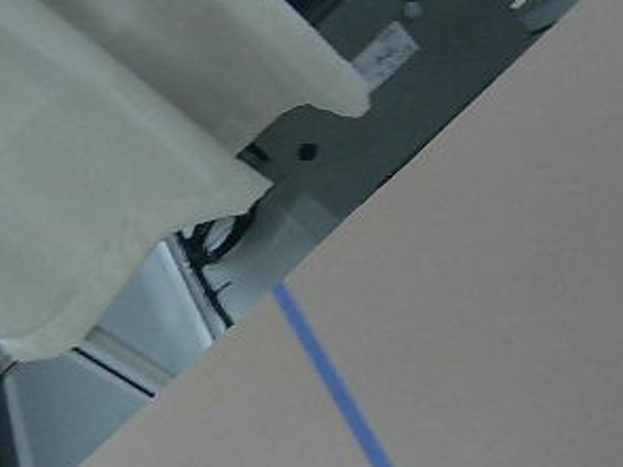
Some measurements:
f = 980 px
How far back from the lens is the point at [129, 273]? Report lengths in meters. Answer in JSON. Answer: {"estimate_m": 1.254}
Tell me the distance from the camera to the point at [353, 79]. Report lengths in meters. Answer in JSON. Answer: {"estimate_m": 1.152}
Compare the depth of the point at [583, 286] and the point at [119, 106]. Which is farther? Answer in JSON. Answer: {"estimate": "point at [119, 106]"}
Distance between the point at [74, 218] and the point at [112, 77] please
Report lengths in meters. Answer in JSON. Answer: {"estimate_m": 0.220}
